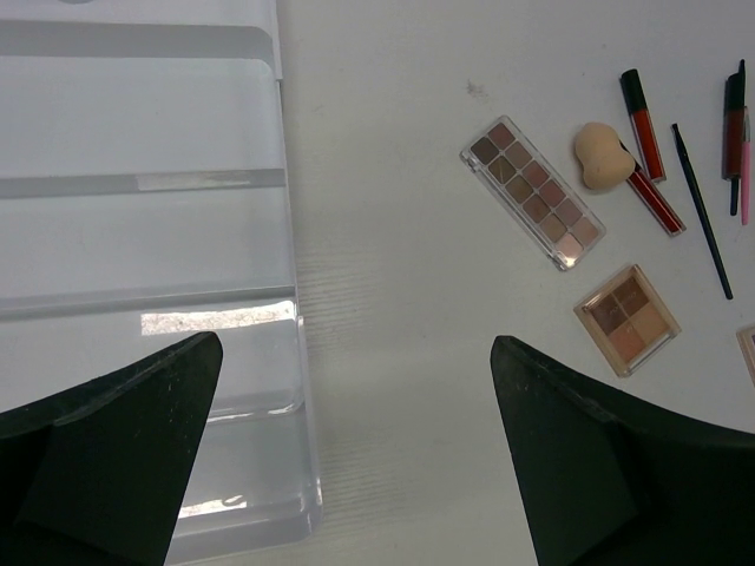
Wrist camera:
> A box must be placed so both the red lip gloss and the long neutral palette at [533, 191] are to its left in the image. Which one should it sit just beside, the red lip gloss or the long neutral palette at [533, 191]?
The red lip gloss.
> Hit the red lip gloss sideways toward the nearest side edge of the frame. Which way is that, left or right?
Right.
> If the image were cropped to keep only x >= width / 2, would the square brown-toned palette at [628, 318] be cut out?
No.
> After mirroring the image left-to-right, is the white tray at [142, 248] on the right or left side?
Right.
> If the red lip tube were knocked straight sideways toward the closer of the photo's left and right edges, which edge would it head for, right or left?
Right.
